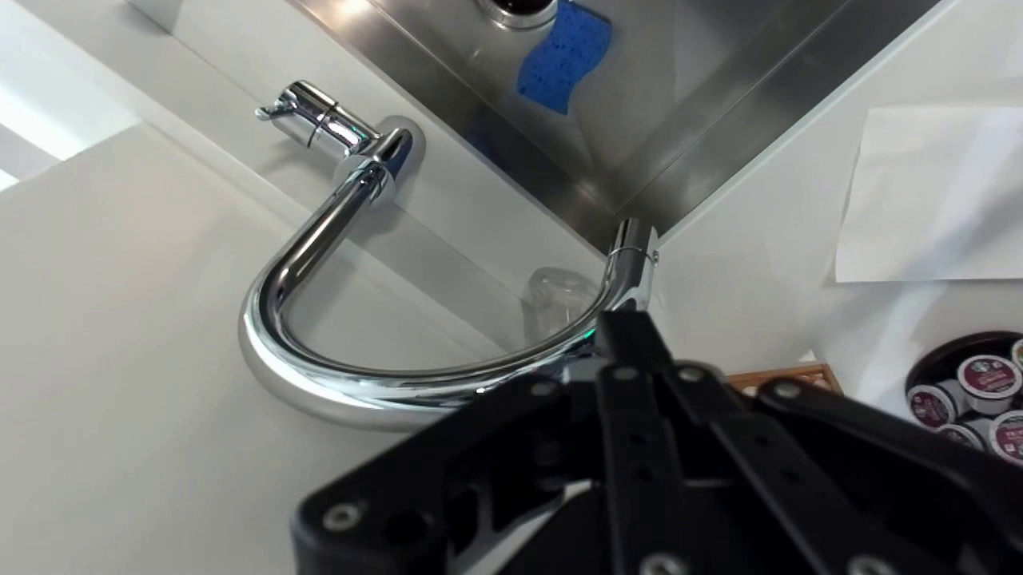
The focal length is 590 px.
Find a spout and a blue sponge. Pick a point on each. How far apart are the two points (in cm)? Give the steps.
Spout: pixel (352, 391), depth ≈ 25.6 cm
Blue sponge: pixel (564, 56), depth ≈ 66.9 cm
Gap in the image plane ≈ 33.7 cm
Depth gap = 66.9 - 25.6 = 41.3 cm
Straight-line distance = √(gap in the image plane² + depth gap²) = √(33.7² + 41.3²) = 53.3 cm
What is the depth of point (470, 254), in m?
0.644
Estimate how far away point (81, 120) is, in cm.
48.9
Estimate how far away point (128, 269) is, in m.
0.392
